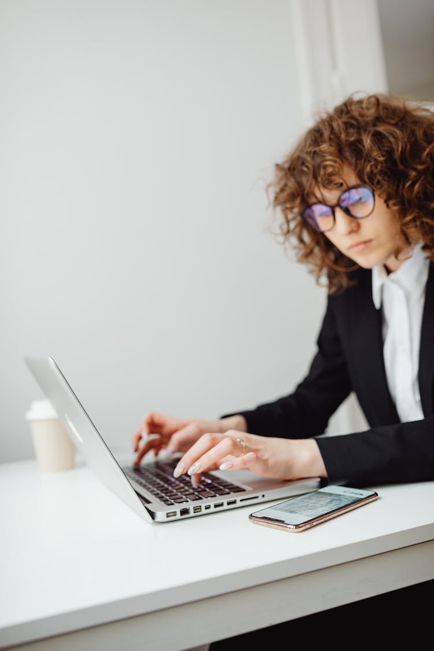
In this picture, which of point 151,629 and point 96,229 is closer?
point 151,629

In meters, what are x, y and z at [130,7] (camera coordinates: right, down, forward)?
(-0.26, -0.96, 1.61)

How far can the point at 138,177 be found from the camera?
160cm

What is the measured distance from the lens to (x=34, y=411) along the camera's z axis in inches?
47.3

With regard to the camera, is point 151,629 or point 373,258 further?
point 373,258

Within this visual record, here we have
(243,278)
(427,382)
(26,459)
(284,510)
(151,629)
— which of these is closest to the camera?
(151,629)

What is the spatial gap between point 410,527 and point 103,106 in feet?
4.62

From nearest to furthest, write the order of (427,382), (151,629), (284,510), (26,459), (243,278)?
1. (151,629)
2. (284,510)
3. (427,382)
4. (26,459)
5. (243,278)

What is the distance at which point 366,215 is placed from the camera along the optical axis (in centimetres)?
116

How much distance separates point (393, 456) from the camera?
83cm

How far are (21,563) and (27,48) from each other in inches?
55.0

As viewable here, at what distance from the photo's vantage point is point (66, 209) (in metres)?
1.52

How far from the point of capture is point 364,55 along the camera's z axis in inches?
77.0

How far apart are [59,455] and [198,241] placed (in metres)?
0.78

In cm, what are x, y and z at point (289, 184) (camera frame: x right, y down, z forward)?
(18, -35, 133)

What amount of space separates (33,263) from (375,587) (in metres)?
1.21

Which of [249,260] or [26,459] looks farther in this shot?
[249,260]

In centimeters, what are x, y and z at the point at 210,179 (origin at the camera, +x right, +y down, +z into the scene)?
(-2, -47, 170)

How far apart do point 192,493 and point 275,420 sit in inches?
21.1

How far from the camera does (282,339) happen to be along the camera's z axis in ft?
5.89

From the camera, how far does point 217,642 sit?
2.72ft

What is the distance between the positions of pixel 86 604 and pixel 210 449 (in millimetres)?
328

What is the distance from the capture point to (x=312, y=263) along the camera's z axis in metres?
1.51
